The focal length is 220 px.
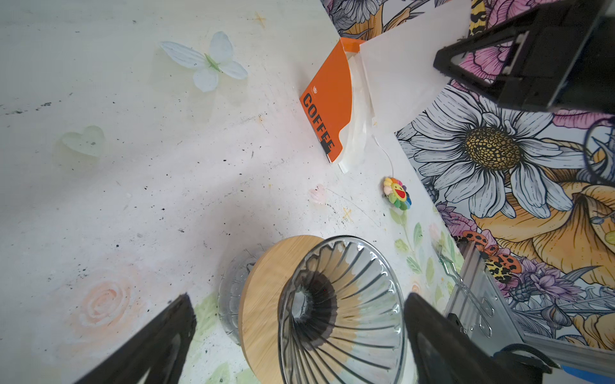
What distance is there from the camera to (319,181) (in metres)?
0.372

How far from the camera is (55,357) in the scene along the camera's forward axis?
18.4 cm

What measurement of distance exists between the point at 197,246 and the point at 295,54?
369 mm

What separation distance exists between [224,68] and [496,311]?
801 mm

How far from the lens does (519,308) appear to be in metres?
0.568

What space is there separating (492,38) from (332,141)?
0.720 ft

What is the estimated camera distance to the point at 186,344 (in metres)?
0.088

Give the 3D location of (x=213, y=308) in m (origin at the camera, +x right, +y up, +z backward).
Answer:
(-0.099, -0.134, -0.248)

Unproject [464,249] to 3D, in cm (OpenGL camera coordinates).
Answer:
(43.4, -16.0, -56.8)

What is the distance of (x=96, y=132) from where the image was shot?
0.238 m

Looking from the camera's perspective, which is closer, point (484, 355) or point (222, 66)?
point (484, 355)

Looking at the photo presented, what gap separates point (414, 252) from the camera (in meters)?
0.450

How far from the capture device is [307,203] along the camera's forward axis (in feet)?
1.145

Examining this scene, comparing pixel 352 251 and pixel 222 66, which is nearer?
pixel 352 251

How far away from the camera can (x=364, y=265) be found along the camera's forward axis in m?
0.179

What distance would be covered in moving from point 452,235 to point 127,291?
2.369 feet

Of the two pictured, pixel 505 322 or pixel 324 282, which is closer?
pixel 324 282
